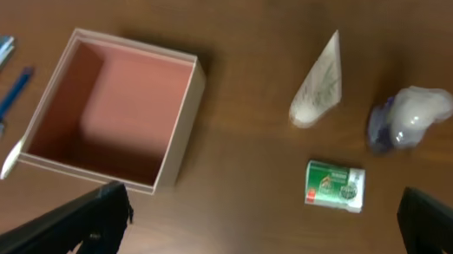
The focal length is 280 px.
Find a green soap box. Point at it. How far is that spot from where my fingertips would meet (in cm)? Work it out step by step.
Where the fingertips would meet: pixel (258, 207), depth ≈ 9.5 cm
Green soap box: pixel (334, 186), depth ≈ 42.4 cm
Forward = object depth - fingertip depth = 42.4 - 9.5 = 32.9 cm
Right of the fingertips ≈ 11.3 cm
Down from the fingertips ≈ 8.9 cm
Total distance = √(forward² + right² + down²) = √(32.9² + 11.3² + 8.9²) = 35.9 cm
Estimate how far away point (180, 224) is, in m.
0.43
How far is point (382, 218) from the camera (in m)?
0.44
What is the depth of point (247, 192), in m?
0.45
